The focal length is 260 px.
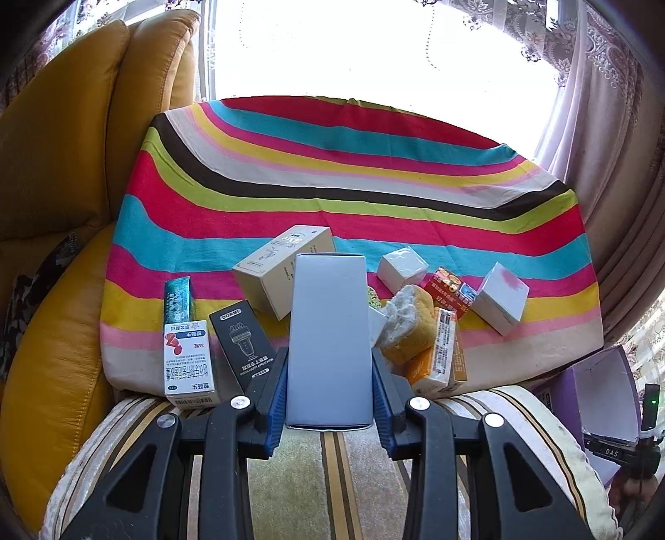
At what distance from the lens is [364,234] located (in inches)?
14.14

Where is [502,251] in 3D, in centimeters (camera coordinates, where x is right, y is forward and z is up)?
(31.6, 38.4, 6.5)

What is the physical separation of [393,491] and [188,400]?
0.153 metres

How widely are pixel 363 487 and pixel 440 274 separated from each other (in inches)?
9.18

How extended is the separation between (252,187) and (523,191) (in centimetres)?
59.1

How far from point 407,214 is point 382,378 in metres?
0.376

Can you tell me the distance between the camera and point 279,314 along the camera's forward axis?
0.228 meters

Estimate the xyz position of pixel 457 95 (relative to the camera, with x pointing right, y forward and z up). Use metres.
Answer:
(0.345, 0.475, 0.511)

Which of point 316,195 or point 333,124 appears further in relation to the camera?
point 333,124

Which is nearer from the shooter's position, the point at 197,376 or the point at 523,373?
the point at 197,376

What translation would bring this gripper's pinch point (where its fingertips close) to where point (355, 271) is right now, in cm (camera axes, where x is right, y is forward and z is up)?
(1.3, -0.8, 4.2)

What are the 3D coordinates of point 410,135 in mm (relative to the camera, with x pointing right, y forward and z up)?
(208, 539, 381)

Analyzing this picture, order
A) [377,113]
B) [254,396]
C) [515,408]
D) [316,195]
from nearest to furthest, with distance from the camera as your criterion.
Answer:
[254,396]
[515,408]
[316,195]
[377,113]

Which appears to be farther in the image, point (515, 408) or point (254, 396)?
point (515, 408)

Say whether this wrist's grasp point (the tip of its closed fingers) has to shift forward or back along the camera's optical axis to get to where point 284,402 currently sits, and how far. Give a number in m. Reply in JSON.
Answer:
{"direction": "back", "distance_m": 0.041}

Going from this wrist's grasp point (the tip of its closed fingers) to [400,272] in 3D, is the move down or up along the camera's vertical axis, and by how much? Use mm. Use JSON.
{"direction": "up", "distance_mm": 50}

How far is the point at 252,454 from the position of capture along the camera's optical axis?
0.205 ft

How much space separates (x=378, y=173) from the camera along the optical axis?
1.708ft

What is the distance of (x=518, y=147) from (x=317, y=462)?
36.36 inches

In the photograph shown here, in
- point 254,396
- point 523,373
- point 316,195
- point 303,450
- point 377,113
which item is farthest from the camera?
point 377,113

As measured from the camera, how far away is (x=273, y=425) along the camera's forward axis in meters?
0.072

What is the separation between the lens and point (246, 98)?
0.464m

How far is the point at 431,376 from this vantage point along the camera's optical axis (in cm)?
17.2

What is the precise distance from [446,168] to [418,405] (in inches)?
25.87

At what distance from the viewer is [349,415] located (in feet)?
0.297

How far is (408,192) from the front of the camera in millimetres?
473

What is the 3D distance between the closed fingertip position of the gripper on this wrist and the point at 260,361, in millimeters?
76
